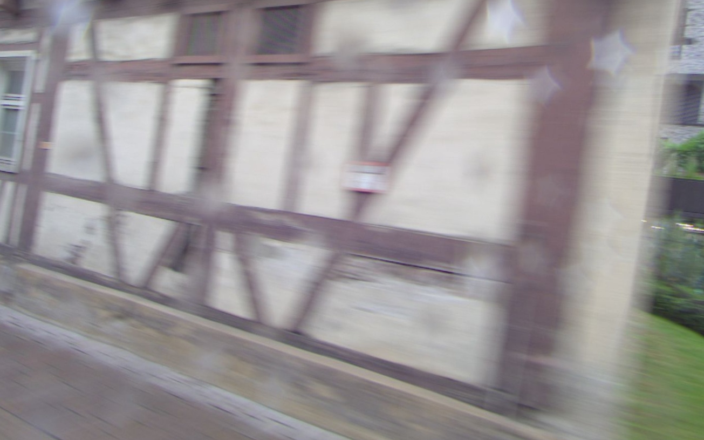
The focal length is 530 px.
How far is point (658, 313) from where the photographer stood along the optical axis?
10936 millimetres

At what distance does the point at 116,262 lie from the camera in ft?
15.8

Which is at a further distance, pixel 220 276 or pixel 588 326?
pixel 220 276

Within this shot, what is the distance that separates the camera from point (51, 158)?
540 centimetres

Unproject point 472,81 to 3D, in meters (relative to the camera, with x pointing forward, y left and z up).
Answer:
(3.34, -0.75, 0.83)

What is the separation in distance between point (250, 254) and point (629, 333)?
2602 mm

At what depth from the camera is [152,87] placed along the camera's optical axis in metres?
4.76

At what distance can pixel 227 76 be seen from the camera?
4.36 metres

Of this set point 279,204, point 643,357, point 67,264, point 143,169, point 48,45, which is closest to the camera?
point 279,204

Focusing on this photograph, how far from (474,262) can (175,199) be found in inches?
103

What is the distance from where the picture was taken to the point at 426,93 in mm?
3448

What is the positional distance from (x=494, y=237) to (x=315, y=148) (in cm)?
144

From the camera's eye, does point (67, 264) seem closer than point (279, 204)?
No

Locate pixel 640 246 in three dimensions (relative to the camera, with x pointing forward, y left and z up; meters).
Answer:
(2.89, -1.54, -0.14)

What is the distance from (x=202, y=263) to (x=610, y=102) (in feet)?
10.2

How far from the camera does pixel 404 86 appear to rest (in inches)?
141

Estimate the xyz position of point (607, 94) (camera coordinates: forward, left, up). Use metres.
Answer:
(2.97, -1.41, 0.66)

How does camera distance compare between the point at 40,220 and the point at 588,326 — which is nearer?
the point at 588,326

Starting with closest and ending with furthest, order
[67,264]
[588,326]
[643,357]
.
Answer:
[588,326] → [67,264] → [643,357]

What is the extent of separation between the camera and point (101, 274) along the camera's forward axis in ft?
16.2

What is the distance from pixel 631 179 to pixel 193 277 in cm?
320

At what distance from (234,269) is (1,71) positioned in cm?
456

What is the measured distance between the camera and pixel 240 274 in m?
4.11
